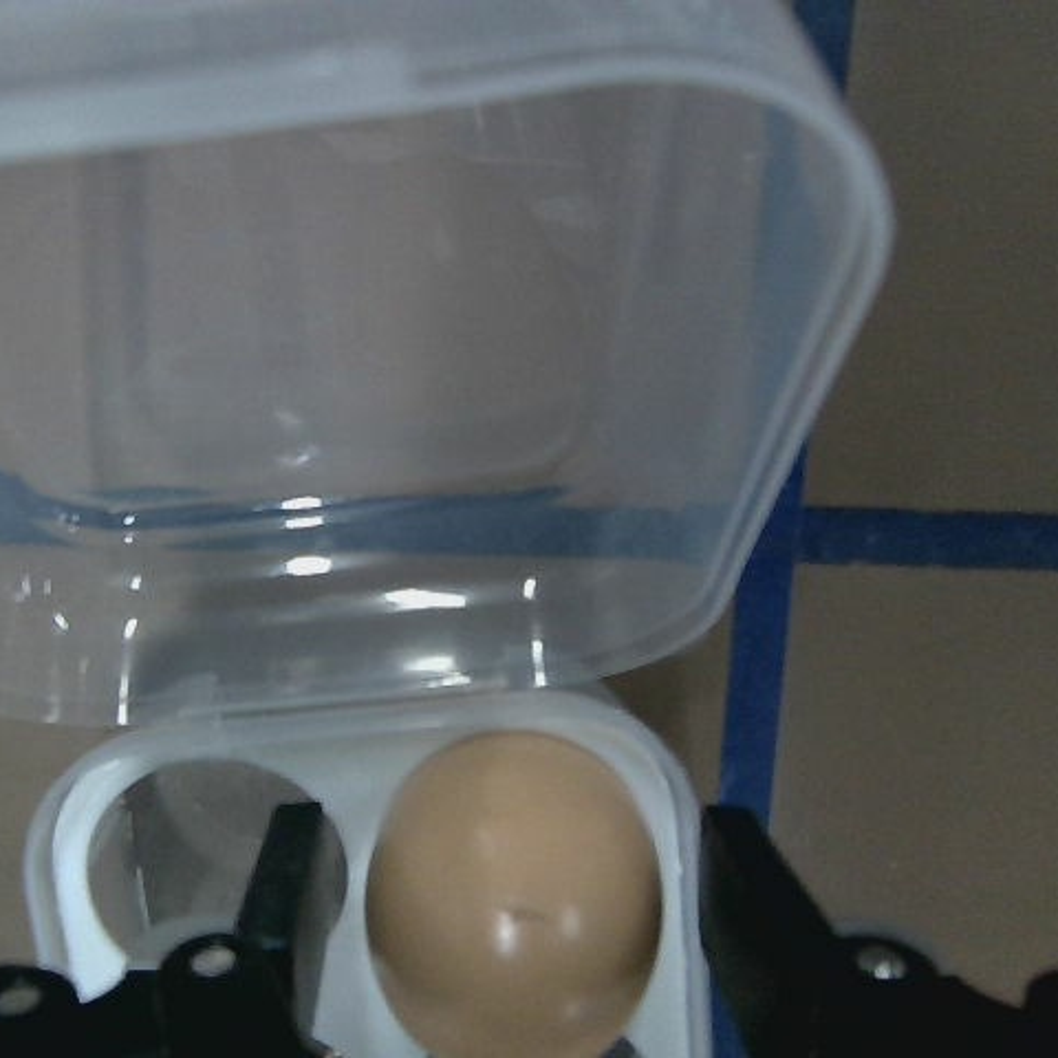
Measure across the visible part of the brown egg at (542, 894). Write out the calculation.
True span ~ 4.0 cm
Edges: (366, 894), (660, 894)
Apparent span = 660 - 366 = 294 px
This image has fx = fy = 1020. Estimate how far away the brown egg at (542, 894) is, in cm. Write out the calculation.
Distance from the camera = focal length * true span / apparent span = 1020 * 4.0 / 294 = 13.9 cm
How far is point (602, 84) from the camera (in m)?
0.158
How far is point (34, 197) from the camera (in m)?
0.167
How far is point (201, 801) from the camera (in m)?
0.184
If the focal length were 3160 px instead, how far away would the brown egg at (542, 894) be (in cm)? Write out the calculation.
Distance from the camera = focal length * true span / apparent span = 3160 * 4.0 / 294 = 43.0 cm
